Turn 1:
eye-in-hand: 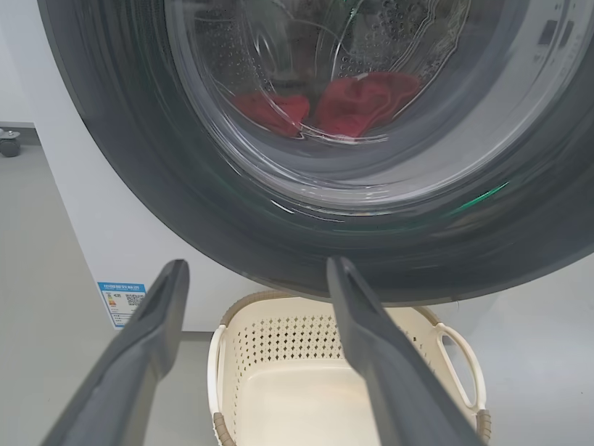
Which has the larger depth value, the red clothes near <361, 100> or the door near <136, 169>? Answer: The red clothes.
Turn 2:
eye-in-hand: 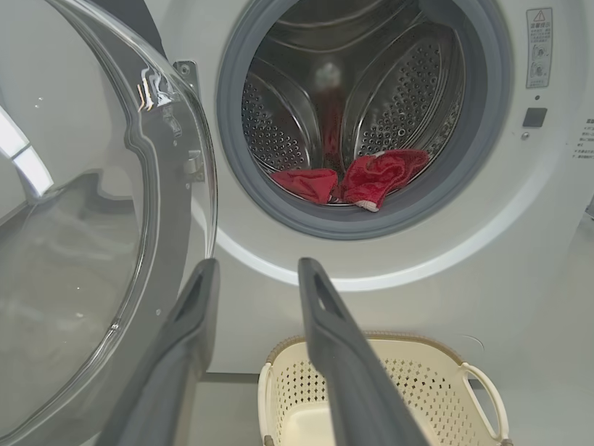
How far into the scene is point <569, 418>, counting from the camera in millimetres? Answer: 588mm.
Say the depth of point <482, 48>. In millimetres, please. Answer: 365mm.
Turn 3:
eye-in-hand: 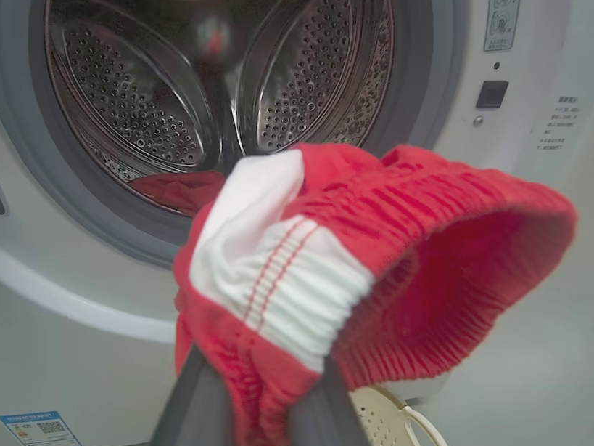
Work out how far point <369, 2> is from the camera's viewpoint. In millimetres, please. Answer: 261mm.
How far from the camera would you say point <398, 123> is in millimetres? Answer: 288mm.
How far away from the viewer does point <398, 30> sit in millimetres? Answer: 257mm.
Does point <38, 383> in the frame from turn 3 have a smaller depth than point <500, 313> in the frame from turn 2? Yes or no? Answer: Yes.
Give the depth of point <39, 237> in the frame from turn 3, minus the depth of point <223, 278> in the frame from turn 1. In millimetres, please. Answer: -196mm.
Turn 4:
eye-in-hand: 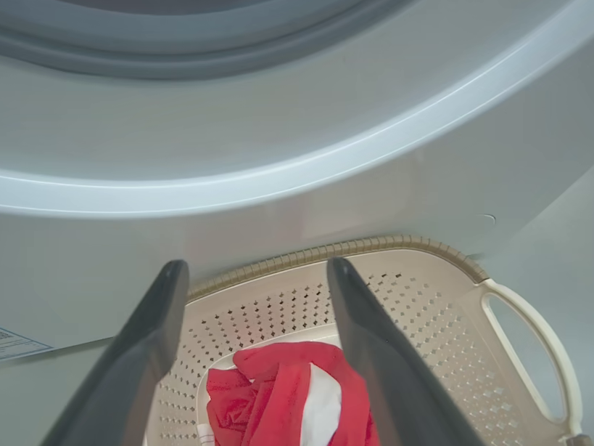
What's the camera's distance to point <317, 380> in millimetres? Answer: 257mm.
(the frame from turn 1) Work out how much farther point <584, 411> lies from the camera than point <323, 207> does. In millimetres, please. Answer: 173mm.
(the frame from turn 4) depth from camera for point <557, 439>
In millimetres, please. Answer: 224mm.
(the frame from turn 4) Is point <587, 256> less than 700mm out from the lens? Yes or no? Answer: Yes.
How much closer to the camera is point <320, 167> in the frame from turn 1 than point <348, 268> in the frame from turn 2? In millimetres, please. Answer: 123mm.
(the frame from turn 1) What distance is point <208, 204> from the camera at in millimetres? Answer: 334mm.
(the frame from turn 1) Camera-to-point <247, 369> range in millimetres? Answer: 480mm.
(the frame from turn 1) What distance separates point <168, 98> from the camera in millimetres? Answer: 288mm.
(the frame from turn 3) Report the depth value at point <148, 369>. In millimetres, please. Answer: 340mm.
